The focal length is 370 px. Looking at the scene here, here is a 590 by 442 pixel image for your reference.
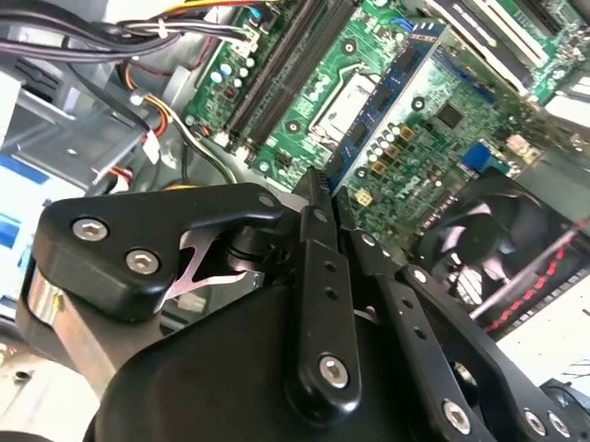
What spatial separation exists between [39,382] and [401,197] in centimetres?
43.8

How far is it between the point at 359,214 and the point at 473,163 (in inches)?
4.36

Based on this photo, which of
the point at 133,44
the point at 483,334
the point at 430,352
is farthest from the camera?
the point at 133,44

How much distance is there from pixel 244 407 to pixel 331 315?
27 millimetres

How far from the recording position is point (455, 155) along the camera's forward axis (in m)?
0.325

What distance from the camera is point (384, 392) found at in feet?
0.246

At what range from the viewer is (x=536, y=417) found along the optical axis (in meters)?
0.082

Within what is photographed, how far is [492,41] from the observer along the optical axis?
21.6 cm

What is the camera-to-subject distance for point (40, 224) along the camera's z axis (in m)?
0.071

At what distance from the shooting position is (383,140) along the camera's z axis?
0.311 meters

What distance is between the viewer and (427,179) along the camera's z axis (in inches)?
13.23

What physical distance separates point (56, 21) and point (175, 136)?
14.1 centimetres

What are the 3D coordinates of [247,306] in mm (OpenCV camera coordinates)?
(-10, 19, 80)

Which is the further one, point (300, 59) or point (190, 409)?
point (300, 59)

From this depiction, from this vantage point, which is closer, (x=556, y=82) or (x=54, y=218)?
(x=54, y=218)

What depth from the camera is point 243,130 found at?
30.0 cm

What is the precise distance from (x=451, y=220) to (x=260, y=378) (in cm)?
26.2

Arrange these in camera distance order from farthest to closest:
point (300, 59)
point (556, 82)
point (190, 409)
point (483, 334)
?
point (556, 82)
point (300, 59)
point (483, 334)
point (190, 409)

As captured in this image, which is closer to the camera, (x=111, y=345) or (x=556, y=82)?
(x=111, y=345)

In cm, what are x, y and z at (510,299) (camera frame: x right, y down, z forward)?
(13.0, 4.9, 21.7)

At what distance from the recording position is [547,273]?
0.680 feet

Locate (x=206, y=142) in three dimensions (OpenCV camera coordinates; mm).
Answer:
(-74, -65, 311)

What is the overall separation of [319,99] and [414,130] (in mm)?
86
